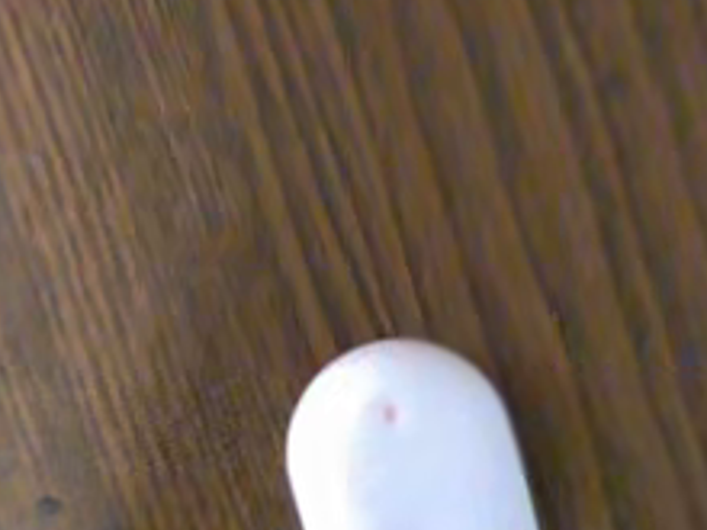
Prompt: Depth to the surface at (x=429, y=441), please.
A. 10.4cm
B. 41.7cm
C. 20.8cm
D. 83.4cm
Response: A. 10.4cm

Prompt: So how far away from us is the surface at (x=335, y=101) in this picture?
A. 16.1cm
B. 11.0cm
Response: B. 11.0cm

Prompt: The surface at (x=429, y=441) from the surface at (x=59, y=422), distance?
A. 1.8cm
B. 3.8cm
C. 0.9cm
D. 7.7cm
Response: B. 3.8cm

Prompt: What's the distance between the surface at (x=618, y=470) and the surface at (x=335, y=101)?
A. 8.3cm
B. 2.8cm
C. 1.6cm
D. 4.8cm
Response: D. 4.8cm

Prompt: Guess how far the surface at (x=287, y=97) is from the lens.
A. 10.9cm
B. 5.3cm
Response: A. 10.9cm

